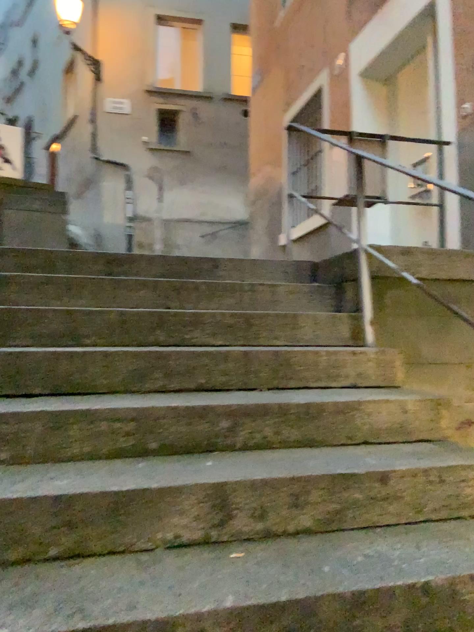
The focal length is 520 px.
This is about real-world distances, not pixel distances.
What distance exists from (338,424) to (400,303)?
1.02 meters

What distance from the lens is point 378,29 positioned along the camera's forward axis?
435cm

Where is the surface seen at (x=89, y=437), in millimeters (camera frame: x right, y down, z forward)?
(-456, 396, 1615)

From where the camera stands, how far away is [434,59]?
371 centimetres

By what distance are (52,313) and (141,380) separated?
59 centimetres

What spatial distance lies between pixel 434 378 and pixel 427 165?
180 cm

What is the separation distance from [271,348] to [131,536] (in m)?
1.05

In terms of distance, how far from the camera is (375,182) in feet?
14.9

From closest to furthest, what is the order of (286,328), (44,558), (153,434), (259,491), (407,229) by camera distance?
(44,558)
(259,491)
(153,434)
(286,328)
(407,229)

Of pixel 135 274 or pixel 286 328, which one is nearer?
pixel 286 328

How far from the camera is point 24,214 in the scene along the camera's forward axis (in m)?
4.19

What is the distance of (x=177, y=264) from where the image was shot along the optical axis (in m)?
2.98

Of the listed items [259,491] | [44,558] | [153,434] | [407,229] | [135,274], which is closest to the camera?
[44,558]

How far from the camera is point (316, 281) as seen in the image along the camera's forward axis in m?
2.90

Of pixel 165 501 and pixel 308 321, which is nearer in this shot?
pixel 165 501

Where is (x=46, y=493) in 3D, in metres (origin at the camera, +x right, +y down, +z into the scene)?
(-0.47, 0.46, 1.29)

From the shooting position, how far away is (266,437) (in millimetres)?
1779

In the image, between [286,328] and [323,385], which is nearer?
[323,385]

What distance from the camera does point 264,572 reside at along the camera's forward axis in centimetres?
123

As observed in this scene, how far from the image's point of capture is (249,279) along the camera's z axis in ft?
9.59

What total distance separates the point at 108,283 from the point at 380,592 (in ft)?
6.28

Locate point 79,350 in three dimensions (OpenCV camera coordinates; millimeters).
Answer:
(-586, 155, 1945)

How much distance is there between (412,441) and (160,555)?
3.34 ft
